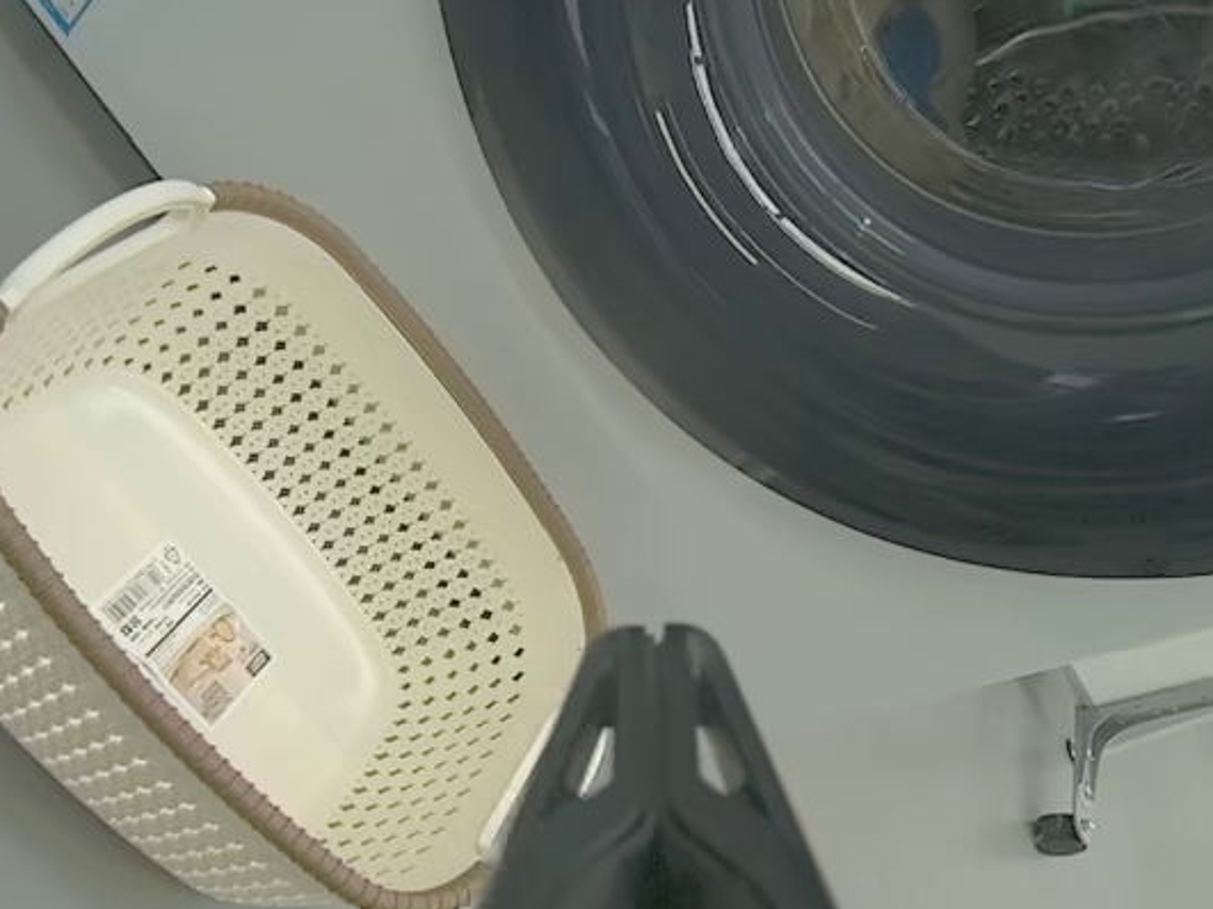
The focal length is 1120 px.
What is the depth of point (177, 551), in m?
0.56
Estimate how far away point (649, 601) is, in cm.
61.0
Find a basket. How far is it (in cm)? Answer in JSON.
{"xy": [60, 681], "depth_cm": 38.5}
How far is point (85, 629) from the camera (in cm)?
36.3
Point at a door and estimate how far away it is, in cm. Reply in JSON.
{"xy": [608, 229], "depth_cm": 46.6}
